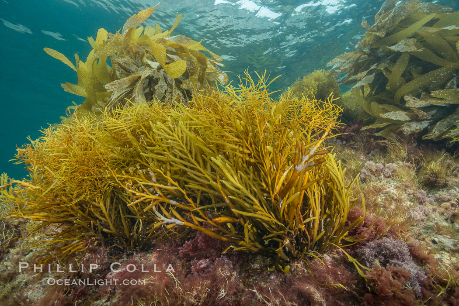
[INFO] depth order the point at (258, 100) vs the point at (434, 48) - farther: the point at (434, 48)
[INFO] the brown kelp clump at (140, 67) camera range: 88.2 centimeters
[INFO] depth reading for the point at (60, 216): 50.8 centimeters
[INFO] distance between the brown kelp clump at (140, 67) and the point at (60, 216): 60.9 centimeters
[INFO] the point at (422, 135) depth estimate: 98.4 centimeters
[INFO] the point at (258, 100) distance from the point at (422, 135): 94.1 centimeters
